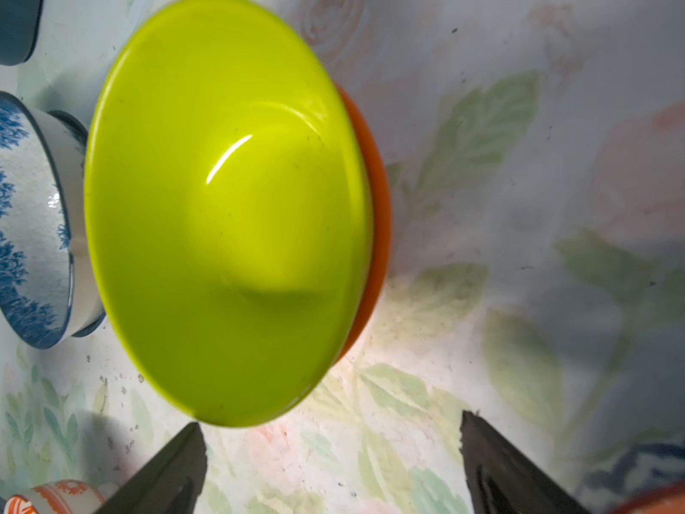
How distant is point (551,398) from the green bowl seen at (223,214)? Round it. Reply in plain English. Looks like 16 cm.
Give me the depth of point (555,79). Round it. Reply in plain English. The depth is 11 cm.
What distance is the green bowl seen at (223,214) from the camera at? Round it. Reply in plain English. It's 13 cm away.
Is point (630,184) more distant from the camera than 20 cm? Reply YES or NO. NO.
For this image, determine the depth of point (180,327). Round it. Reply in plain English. That's 11 cm.
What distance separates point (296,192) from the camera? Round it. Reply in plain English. The camera is 12 cm from point (296,192).
